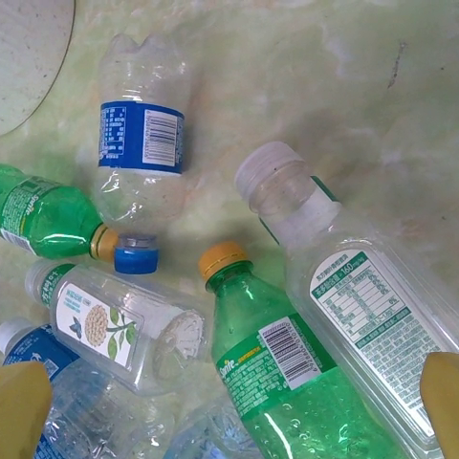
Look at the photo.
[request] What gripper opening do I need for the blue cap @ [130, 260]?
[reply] Something like 1.8 cm.
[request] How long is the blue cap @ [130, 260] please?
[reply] Estimated 2.9 cm.
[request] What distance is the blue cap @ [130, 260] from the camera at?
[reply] Depth: 25.2 cm.
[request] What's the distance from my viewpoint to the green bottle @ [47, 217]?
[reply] Estimated at 27.6 cm.
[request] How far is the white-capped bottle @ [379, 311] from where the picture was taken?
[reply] 15.2 cm from the camera.
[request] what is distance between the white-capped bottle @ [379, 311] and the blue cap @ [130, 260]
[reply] They're about 16.3 cm apart.
